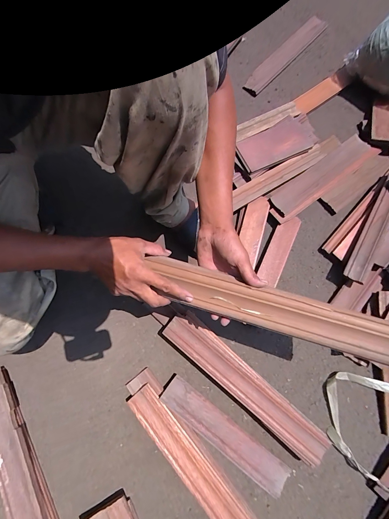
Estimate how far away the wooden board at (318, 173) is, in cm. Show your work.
Edges: (271, 213), (369, 145)
True size ≈ 32.6 cm
Size in pixels = √((369 − 271)² + (213 − 145)²) = 119 px
Focal length ≈ 250 px
Distance = focal length × true size ÷ size in pixels = 250 × 32.6 ÷ 119 = 68.5 cm
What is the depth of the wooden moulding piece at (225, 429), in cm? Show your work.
Edges: (166, 386), (283, 485)
True size ≈ 32.7 cm
Size in pixels = √((283 − 166)² + (485 − 386)²) = 153 px
Distance = focal length × true size ÷ size in pixels = 250 × 32.7 ÷ 153 = 53.4 cm
